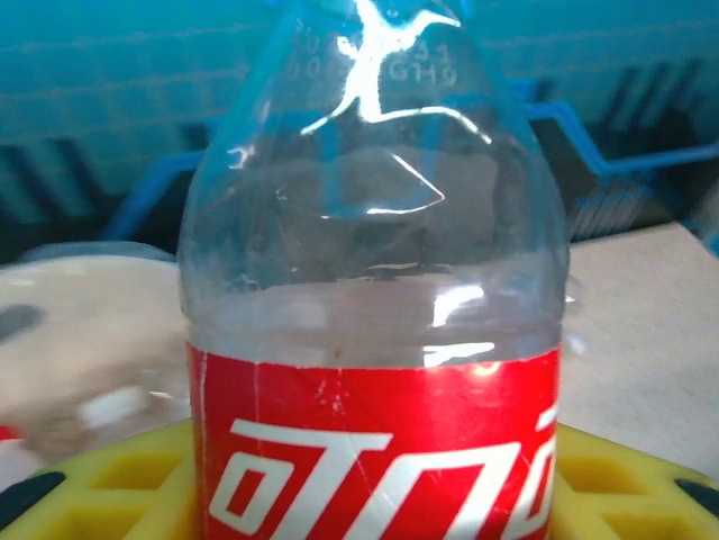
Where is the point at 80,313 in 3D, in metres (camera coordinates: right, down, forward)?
(-0.205, 0.032, 0.319)

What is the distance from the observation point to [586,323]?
0.617 meters

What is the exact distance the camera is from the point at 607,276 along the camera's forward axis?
0.672 m

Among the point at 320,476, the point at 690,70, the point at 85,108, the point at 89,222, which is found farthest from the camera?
the point at 690,70

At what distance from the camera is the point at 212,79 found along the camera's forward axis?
0.373 meters

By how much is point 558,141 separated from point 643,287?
0.288 metres

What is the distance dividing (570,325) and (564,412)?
0.132 meters

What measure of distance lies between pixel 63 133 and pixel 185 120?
10.2cm

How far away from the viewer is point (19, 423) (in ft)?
1.126

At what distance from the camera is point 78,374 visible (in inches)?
13.74

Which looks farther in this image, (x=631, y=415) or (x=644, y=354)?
(x=644, y=354)

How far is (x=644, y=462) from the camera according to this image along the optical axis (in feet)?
0.209

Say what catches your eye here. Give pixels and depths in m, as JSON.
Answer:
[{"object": "red-labelled bottle", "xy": [375, 449], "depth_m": 0.048}]

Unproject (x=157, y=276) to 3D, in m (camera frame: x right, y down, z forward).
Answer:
(-0.135, 0.005, 0.291)

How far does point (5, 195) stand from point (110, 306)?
0.191 meters

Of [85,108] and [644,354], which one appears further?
[644,354]

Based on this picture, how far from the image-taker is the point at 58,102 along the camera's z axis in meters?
0.354

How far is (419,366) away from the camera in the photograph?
4.9 centimetres
